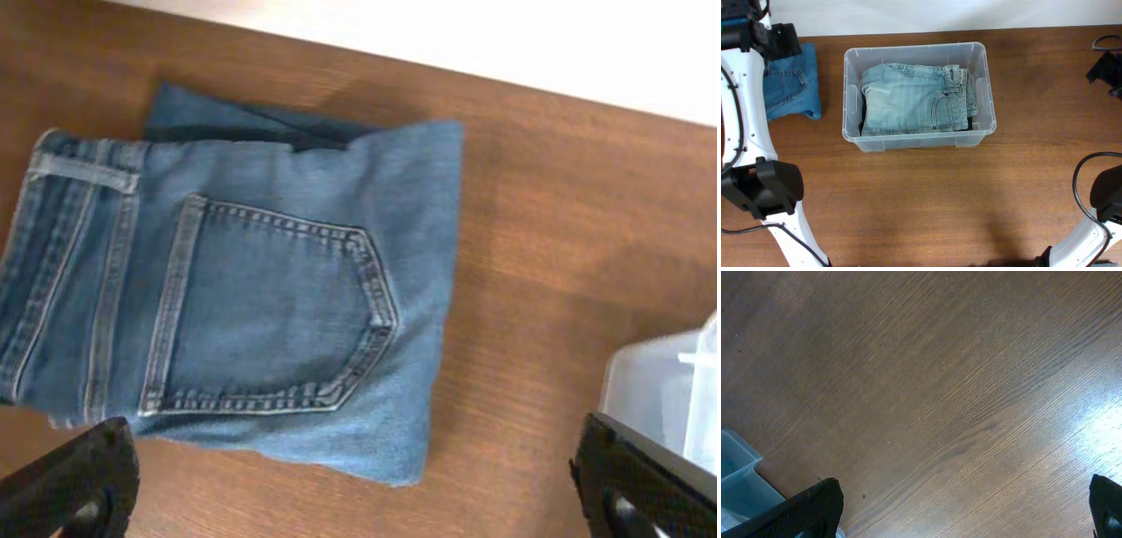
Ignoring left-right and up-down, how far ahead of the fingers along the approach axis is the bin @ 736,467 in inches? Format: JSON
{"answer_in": 7.6}
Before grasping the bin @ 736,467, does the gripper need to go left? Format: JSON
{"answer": true}
